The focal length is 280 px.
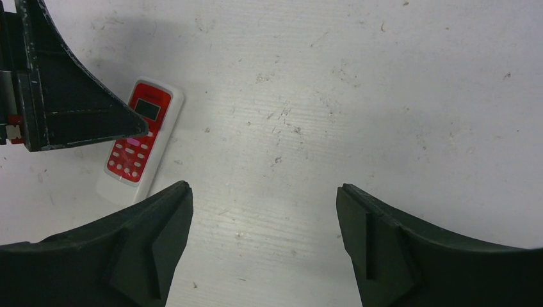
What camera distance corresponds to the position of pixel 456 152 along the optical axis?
0.780 ft

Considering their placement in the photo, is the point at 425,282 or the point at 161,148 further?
the point at 161,148

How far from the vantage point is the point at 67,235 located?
3.02 inches

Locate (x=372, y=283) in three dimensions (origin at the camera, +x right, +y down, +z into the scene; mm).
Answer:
(38, 49, 103)

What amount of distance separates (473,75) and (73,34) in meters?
0.42

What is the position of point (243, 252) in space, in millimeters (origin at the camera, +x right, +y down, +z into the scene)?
(-26, 97, 269)

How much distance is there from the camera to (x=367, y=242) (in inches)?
4.22

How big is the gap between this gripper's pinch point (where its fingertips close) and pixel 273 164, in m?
0.12

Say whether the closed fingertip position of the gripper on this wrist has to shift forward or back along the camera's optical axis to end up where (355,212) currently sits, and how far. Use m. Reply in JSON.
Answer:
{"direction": "back", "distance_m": 0.028}

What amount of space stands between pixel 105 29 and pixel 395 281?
1.191ft

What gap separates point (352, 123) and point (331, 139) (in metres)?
0.02

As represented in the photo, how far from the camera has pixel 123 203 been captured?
11.01 inches

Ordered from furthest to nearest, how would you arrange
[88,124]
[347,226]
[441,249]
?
1. [88,124]
2. [347,226]
3. [441,249]

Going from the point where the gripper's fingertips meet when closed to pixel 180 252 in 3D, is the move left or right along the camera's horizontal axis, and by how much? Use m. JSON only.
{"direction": "left", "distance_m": 0.040}

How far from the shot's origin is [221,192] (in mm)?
276

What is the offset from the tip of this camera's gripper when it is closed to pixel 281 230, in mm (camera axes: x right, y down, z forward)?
(14, 55, 114)

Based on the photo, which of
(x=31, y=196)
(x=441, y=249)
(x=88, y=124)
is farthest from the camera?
(x=31, y=196)

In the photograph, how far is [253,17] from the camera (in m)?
0.28

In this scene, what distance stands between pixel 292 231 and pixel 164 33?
244 mm

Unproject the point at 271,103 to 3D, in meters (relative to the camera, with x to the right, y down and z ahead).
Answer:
(0.002, -0.048, 0.270)

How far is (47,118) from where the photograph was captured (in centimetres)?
18.3

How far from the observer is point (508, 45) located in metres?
0.23

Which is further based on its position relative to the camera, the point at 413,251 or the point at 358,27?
the point at 358,27

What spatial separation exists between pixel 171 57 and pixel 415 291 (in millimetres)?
295

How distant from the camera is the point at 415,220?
9.3cm

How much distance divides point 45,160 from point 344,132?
33.5 cm

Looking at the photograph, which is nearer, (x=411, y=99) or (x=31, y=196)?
(x=411, y=99)
